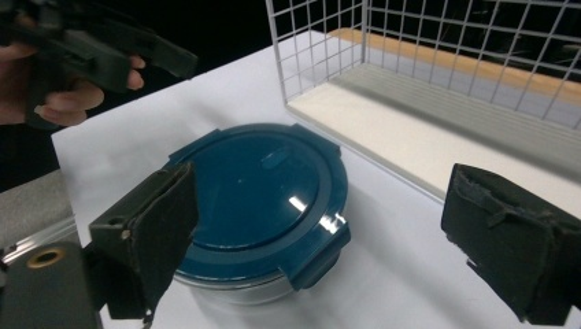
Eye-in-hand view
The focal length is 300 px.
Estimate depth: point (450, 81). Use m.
0.391 m from the camera.

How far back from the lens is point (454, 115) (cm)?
Roughly 33.1 cm.

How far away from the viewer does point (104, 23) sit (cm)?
Roughly 23.9 cm from the viewpoint.

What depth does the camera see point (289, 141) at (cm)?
23.8 cm.

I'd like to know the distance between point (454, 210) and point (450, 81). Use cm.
I'd say 36.8 cm.

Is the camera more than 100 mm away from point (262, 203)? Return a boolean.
true

